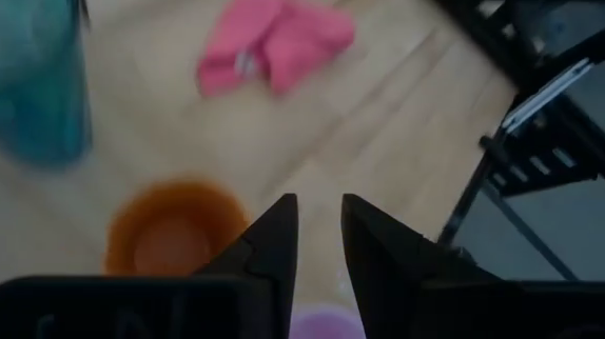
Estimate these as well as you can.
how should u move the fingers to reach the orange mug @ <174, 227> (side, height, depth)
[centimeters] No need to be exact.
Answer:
Left: 10 cm; down: 10 cm; forward: 14 cm.
